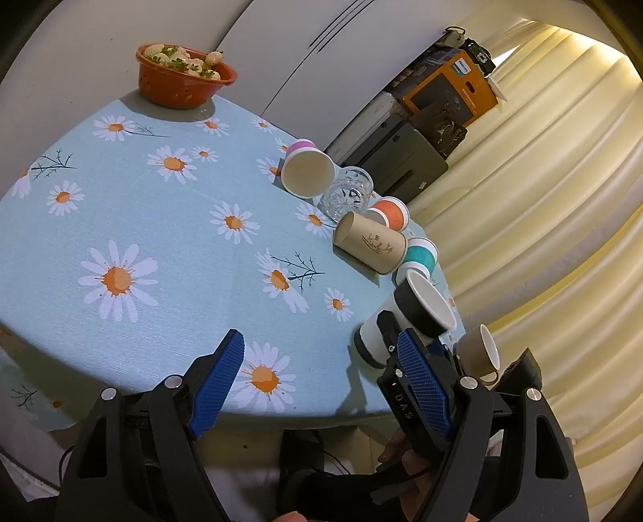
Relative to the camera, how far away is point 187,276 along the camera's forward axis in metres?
0.18

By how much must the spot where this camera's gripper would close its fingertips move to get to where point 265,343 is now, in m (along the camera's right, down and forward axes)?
(-0.046, 0.026, 0.062)

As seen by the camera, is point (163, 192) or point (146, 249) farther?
point (163, 192)

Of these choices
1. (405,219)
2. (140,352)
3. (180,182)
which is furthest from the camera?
(405,219)

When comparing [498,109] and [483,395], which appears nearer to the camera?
[483,395]

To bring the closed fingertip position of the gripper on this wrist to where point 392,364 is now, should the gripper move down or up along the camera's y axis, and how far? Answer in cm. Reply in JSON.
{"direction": "down", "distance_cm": 4.1}

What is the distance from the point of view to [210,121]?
1.028ft

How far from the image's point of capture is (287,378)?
18.6 cm

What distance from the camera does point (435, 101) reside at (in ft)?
3.43

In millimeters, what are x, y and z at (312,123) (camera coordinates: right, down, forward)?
(-67, -958, 1433)

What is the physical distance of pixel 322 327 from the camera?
0.24 meters

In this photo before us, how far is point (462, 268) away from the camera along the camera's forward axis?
1.03m

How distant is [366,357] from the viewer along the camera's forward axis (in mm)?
250

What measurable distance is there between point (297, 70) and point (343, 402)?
1607 millimetres

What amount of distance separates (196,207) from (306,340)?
0.17 meters

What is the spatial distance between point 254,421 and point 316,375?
2.73 inches

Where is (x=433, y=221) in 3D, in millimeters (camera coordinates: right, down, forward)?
(603, -257, 1238)

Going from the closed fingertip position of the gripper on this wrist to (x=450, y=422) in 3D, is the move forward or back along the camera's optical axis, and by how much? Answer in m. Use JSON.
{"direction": "back", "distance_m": 0.072}

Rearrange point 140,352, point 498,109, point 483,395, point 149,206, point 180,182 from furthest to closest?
point 498,109
point 180,182
point 149,206
point 140,352
point 483,395

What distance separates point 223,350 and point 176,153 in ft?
0.84

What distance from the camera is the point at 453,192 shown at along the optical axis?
1.17 meters

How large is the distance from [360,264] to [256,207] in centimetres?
16.7

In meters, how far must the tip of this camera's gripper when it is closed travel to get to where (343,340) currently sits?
0.13

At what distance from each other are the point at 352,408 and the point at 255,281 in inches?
5.90

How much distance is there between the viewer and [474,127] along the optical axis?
44.28 inches

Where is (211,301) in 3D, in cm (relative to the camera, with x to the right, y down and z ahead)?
(-8.7, 2.6, 18.0)

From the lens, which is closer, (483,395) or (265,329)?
(483,395)
